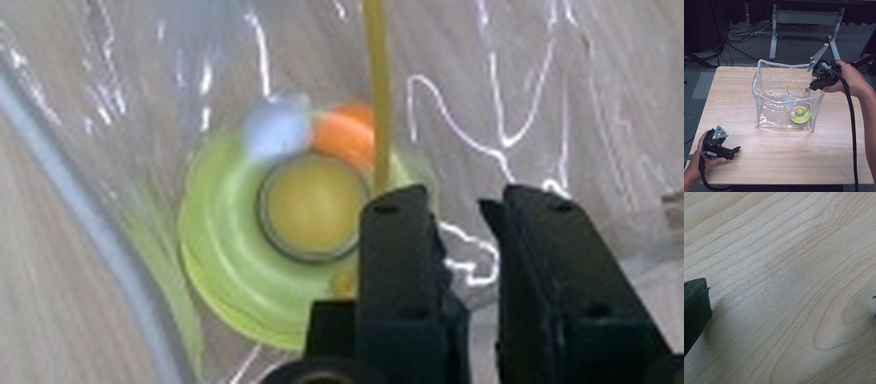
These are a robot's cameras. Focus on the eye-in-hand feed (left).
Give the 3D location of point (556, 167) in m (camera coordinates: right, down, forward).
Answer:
(0.089, -0.010, 0.334)

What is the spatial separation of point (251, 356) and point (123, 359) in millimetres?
47

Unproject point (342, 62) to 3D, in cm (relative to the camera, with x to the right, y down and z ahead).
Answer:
(0.1, -5.2, 32.6)

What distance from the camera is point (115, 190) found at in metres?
0.311

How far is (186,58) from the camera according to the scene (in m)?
0.319

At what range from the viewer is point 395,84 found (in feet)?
1.077

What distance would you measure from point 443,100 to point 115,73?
127mm

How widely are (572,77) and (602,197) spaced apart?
0.052 metres

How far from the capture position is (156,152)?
0.314 m

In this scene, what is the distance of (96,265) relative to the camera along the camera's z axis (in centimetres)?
30.9

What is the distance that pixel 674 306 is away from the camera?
33.9 centimetres

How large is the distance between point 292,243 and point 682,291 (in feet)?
0.583

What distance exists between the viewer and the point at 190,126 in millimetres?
316

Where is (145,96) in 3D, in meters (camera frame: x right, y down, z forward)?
(-0.073, -0.036, 0.316)

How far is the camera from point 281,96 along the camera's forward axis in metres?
0.321

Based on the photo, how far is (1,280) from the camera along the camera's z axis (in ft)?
0.999

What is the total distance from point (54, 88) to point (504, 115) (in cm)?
17.4

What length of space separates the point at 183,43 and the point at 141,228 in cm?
7.2
